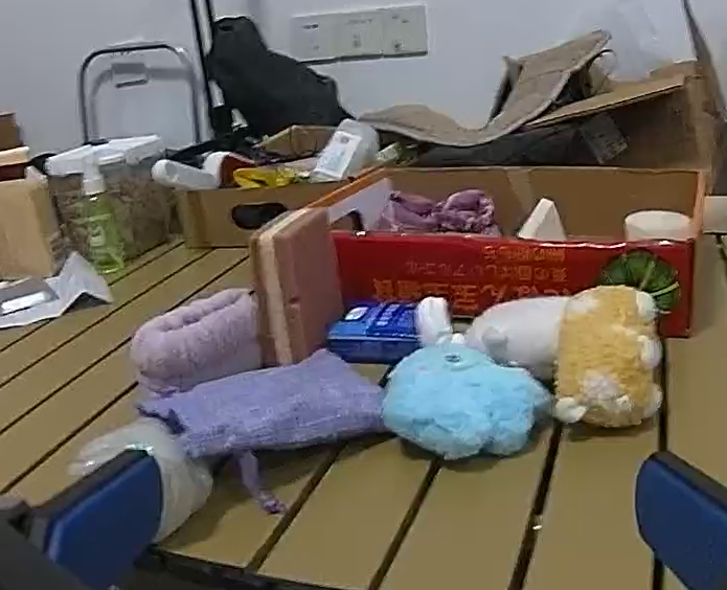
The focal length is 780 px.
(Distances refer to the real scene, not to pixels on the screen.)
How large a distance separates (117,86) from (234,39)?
1.503 ft

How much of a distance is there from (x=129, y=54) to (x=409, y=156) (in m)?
0.830

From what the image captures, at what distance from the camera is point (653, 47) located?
3.607 feet

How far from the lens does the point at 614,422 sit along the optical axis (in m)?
0.400

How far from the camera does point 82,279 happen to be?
75.5 cm

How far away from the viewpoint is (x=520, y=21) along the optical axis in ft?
4.023

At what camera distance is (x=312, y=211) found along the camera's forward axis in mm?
536

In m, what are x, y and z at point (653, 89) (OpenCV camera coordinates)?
(0.320, -0.228, 0.802)

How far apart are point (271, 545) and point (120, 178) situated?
0.568 m

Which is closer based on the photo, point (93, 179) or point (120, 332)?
point (120, 332)

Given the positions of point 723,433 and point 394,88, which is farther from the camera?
point 394,88

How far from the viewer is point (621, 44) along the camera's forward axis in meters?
1.121

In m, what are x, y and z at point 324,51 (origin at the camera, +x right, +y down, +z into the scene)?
(-0.072, -0.437, 1.360)

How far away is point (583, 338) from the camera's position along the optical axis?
1.371 ft

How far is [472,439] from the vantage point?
15.30 inches

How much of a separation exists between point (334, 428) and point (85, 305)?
40.1cm

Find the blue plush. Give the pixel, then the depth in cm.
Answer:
(470, 395), 40.1 cm

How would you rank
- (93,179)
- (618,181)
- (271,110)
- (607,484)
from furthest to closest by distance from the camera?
(271,110) > (93,179) > (618,181) > (607,484)
